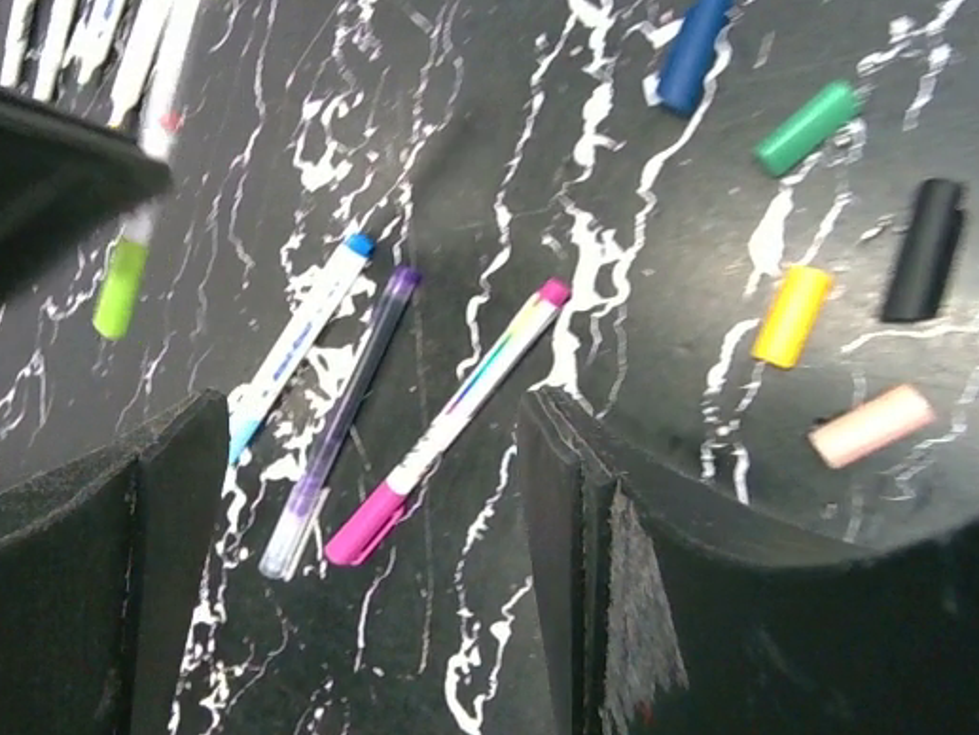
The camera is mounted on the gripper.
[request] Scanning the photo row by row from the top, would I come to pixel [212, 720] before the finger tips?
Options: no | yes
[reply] no
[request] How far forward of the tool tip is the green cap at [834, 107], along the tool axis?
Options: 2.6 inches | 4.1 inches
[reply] 4.1 inches
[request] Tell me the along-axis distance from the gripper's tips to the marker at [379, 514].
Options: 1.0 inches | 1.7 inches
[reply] 1.7 inches
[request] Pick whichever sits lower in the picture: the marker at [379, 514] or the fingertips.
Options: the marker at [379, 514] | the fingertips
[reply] the marker at [379, 514]
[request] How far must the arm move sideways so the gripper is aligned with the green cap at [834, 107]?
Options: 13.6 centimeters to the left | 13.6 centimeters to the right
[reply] 13.6 centimeters to the right
